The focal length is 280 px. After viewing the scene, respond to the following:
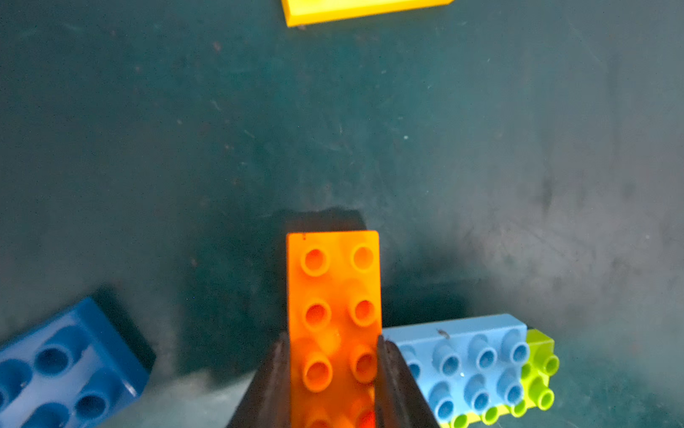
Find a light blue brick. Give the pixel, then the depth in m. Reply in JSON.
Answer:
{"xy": [466, 356], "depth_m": 0.105}

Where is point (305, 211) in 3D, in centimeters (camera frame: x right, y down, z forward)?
(-1.3, -0.1, 9.8)

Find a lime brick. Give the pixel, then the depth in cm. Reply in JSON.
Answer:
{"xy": [541, 369], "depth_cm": 12.3}

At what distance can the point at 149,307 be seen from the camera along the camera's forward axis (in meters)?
0.088

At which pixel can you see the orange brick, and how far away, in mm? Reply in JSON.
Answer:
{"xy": [335, 304], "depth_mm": 90}

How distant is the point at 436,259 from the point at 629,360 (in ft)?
0.517

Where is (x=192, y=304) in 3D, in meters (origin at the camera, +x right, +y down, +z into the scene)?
(-0.049, 0.027, 0.092)

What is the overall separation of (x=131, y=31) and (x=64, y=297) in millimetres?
74

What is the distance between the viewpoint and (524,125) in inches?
4.78

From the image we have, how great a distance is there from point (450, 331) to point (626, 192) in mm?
127

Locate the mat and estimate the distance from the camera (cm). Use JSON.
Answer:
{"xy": [109, 129], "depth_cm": 7.7}

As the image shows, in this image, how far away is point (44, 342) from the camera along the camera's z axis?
73 millimetres

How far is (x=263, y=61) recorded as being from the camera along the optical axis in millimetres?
86

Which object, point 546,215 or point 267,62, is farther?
point 546,215

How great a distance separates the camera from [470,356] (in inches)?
4.13

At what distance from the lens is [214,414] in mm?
101

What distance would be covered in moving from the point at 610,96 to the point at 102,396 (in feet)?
0.736

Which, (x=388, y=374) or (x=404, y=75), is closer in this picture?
(x=388, y=374)

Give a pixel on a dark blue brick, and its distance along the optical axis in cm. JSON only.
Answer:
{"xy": [35, 387], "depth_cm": 7.4}

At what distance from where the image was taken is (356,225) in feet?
0.343

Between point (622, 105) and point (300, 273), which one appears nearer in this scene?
point (300, 273)

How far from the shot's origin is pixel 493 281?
130mm
